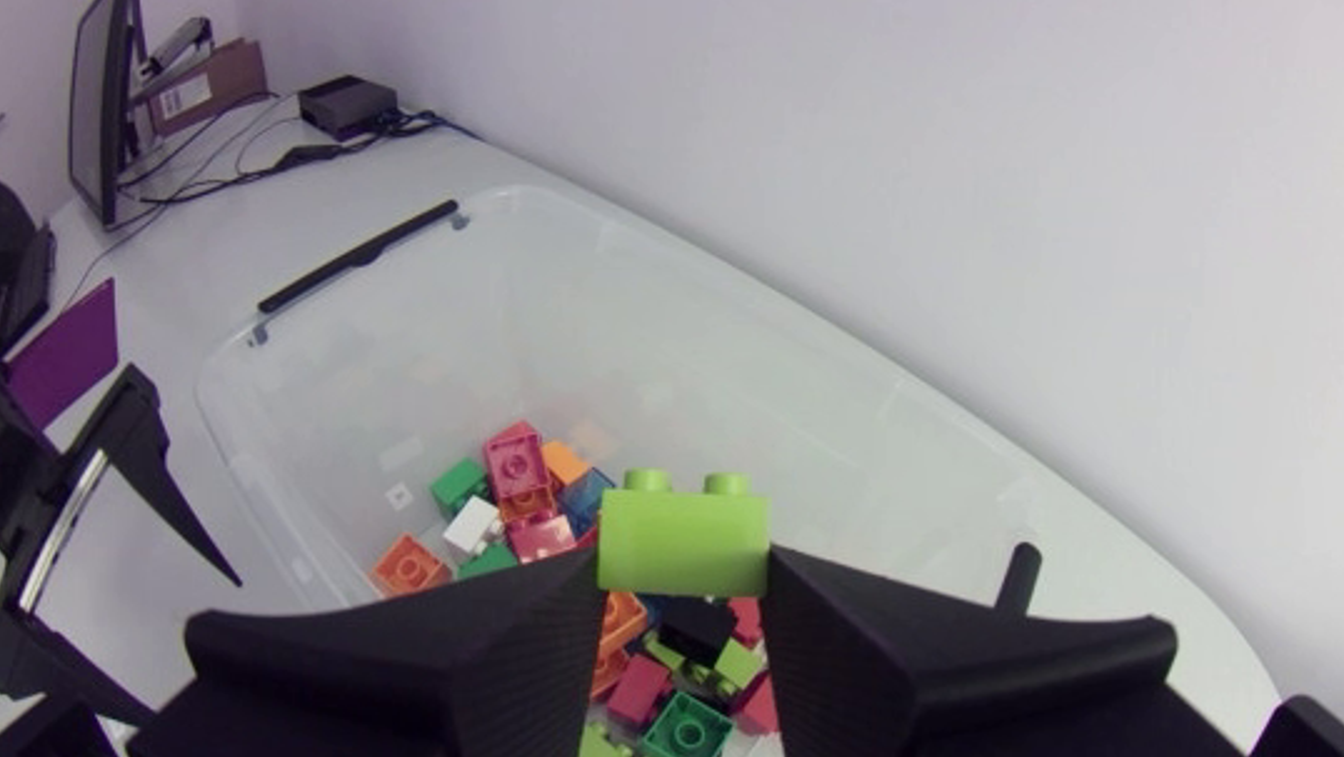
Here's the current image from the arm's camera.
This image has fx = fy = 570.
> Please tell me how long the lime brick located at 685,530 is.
Estimated 3.2 centimeters.
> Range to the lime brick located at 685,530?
10.3 centimeters, roughly.
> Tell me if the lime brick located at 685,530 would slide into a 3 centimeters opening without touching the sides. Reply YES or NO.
YES
